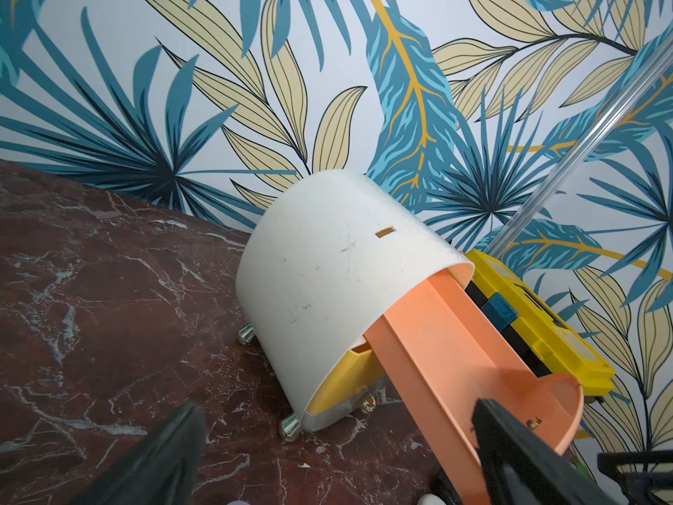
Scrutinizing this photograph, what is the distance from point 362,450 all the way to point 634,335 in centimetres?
66.7

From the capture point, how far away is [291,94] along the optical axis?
50.6 cm

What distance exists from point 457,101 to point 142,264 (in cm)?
66.1

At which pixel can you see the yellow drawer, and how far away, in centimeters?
(342, 385), 24.5 centimeters

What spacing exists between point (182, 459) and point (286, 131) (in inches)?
20.92

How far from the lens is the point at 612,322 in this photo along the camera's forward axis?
0.64 meters

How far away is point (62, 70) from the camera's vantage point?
1.312 ft

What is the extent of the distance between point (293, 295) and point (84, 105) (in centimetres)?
45.1

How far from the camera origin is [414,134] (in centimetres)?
62.4

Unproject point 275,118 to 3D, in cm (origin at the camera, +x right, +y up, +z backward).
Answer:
(-11.2, 23.1, -51.9)

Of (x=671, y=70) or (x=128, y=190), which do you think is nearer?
(x=128, y=190)

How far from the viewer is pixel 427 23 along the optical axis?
1.669 feet

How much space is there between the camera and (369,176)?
2.128 feet

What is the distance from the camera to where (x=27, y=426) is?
0.23m

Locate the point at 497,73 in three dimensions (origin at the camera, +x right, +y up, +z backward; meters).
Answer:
(0.347, 0.360, -0.604)

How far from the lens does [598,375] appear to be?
51.6 centimetres

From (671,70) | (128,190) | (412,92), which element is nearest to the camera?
(128,190)

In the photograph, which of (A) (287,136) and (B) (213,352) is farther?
(A) (287,136)
